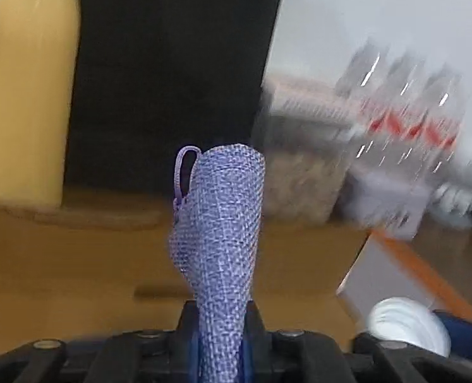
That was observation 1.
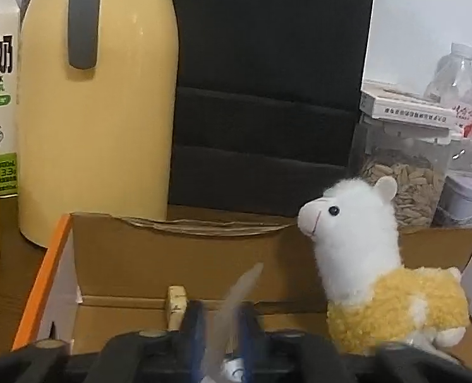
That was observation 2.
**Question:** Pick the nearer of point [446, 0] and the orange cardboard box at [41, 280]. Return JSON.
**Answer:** {"result": "orange cardboard box at [41, 280]"}

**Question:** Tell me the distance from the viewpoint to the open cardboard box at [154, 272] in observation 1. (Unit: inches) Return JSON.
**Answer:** {"result_in": 13.5}

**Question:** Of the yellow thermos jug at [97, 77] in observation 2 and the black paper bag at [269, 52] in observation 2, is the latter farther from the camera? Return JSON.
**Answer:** {"result": true}

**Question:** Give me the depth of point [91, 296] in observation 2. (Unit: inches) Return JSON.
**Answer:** {"result_in": 12.3}

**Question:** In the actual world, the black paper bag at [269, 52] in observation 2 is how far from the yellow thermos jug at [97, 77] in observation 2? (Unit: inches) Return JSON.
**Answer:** {"result_in": 8.1}

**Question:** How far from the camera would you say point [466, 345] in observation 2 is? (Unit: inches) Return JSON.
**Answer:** {"result_in": 12.5}

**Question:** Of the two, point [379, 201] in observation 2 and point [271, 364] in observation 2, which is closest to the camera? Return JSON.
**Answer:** {"result": "point [271, 364] in observation 2"}

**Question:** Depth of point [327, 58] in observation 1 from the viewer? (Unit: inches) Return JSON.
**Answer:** {"result_in": 24.3}

